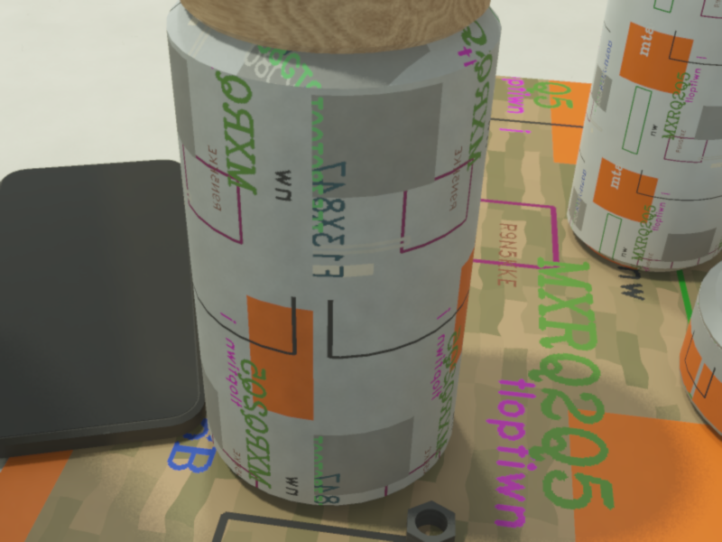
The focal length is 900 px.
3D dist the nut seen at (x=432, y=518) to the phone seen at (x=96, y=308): 0.138 m
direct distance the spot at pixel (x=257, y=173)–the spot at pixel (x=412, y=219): 0.035 m
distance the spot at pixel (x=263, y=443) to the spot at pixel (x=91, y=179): 0.184 m
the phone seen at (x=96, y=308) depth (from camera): 0.309 m
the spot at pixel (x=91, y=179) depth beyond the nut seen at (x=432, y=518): 0.130 m
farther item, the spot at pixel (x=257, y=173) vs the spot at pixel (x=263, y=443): the spot at pixel (x=263, y=443)
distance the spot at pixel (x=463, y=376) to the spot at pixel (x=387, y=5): 0.157 m
